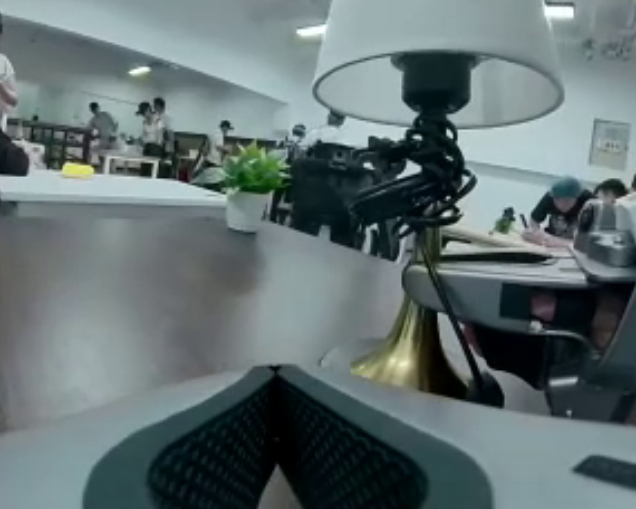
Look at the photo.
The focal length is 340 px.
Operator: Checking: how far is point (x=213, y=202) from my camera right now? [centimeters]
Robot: It's about 115.7 centimeters away.
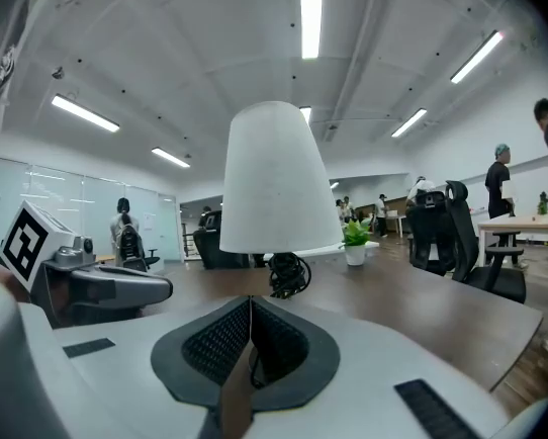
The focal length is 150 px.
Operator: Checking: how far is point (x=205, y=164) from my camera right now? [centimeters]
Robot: It's about 440.0 centimeters away.
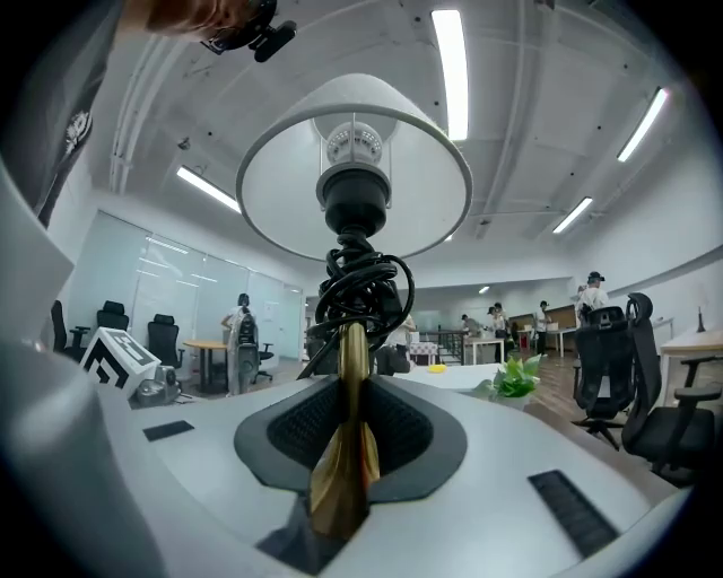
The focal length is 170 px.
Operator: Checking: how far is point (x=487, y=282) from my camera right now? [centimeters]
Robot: It's about 351.7 centimeters away.
